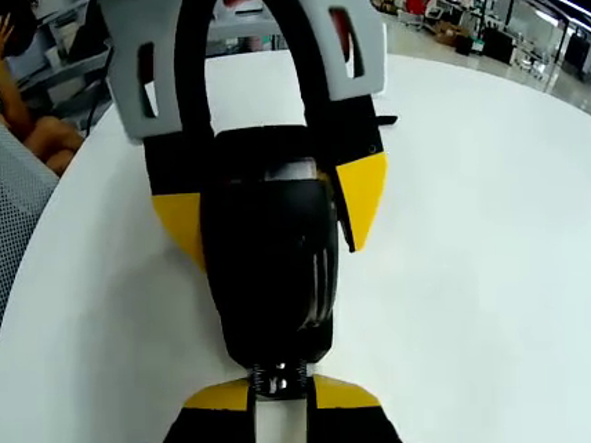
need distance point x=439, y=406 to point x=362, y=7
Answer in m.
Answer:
0.171
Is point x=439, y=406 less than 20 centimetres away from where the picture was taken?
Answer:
yes
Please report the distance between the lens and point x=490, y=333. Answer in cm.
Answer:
13.0
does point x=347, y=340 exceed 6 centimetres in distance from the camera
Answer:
yes
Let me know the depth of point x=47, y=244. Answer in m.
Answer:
0.168
